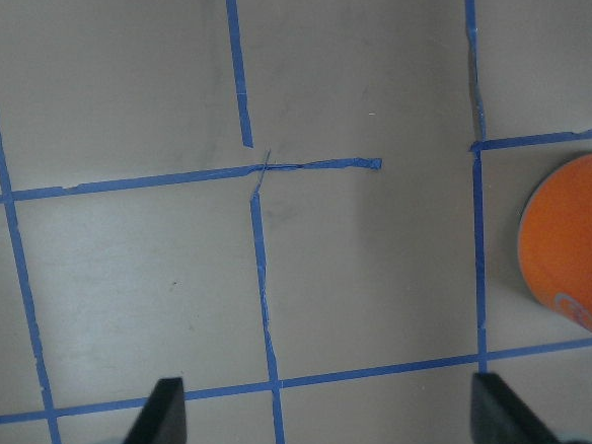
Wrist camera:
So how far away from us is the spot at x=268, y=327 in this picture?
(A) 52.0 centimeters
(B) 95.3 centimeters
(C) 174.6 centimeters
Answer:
(A)
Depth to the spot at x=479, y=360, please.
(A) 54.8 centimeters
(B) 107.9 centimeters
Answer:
(A)
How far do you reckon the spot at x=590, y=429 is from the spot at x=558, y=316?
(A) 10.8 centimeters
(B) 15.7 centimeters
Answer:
(B)
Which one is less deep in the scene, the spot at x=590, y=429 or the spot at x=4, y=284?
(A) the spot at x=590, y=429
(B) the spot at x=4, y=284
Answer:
(B)
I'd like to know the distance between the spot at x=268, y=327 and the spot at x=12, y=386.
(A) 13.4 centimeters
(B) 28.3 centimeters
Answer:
(B)
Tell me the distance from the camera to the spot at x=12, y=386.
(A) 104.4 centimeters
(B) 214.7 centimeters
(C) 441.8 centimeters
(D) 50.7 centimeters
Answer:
(D)
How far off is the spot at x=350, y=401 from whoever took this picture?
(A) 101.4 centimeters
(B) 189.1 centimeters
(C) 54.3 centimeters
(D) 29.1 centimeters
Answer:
(C)
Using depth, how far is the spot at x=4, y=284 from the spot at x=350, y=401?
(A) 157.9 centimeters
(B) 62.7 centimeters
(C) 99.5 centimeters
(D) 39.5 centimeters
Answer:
(D)
